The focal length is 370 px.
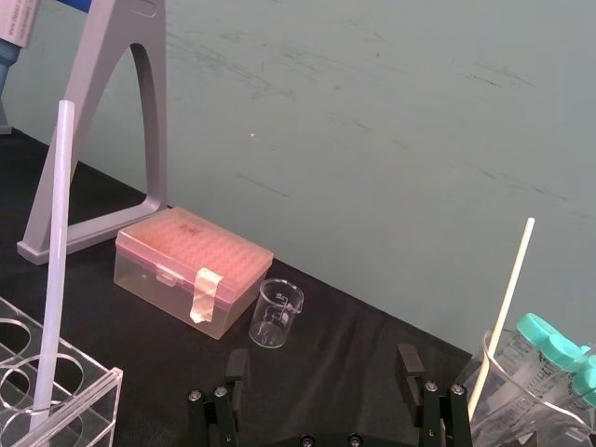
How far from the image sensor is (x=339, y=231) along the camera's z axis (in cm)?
71.5

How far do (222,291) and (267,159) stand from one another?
464 millimetres

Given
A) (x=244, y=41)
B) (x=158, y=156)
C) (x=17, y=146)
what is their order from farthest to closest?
1. (x=244, y=41)
2. (x=17, y=146)
3. (x=158, y=156)

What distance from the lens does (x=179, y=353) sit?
11.19 inches

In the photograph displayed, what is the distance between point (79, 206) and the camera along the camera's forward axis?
0.417m

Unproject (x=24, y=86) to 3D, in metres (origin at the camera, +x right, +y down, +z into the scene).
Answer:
(-0.634, -0.329, 0.833)

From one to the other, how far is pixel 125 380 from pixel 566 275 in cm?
67.5

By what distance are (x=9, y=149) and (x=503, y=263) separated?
76.8 centimetres

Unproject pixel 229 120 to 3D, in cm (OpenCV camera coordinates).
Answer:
(-14.0, -21.2, 71.2)

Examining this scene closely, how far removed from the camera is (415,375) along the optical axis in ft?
0.516

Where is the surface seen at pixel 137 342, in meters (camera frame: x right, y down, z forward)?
(-0.126, 0.087, 0.280)

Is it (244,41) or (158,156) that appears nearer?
(158,156)

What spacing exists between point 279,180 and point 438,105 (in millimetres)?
311

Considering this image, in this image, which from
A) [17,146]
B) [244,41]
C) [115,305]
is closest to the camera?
[115,305]

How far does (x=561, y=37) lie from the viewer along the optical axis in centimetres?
51.6

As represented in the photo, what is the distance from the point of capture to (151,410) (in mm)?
237

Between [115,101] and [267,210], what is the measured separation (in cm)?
40.2

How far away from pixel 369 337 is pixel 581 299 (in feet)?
1.552

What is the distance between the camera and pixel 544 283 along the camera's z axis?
24.74 inches

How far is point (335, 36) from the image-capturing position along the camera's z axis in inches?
23.81

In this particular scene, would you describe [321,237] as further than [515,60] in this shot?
Yes

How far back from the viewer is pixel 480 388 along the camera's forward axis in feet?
0.863

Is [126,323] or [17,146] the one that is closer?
[126,323]
